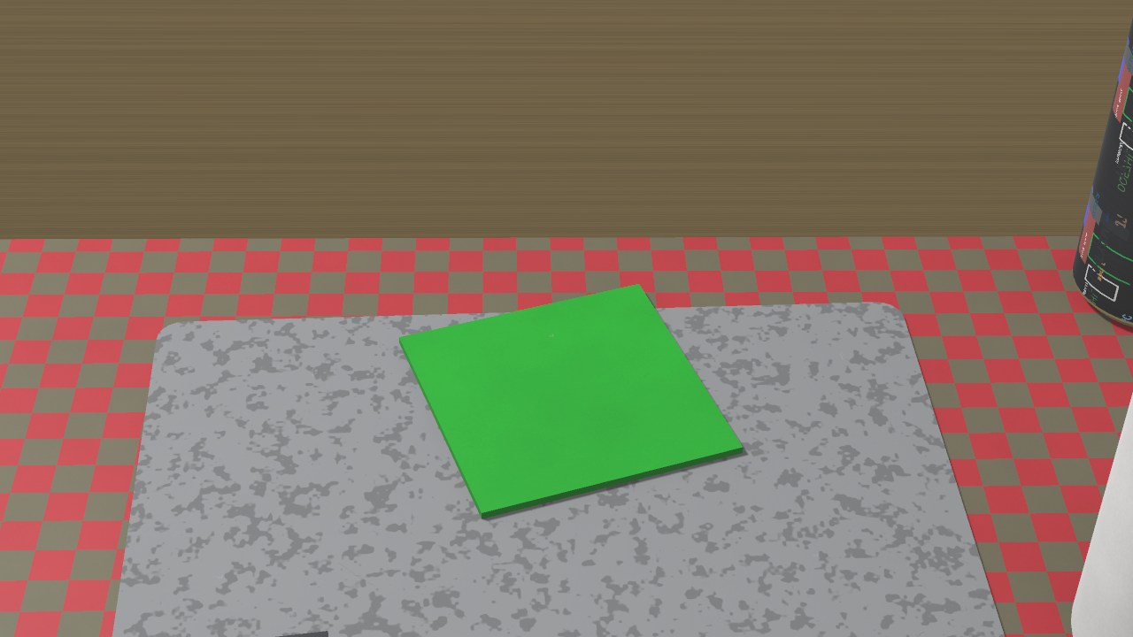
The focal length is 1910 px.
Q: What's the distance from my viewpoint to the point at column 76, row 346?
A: 0.654 metres
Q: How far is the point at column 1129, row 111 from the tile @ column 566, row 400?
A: 0.208 metres
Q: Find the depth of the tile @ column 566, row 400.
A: 0.632 metres
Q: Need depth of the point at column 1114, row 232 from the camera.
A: 0.652 metres
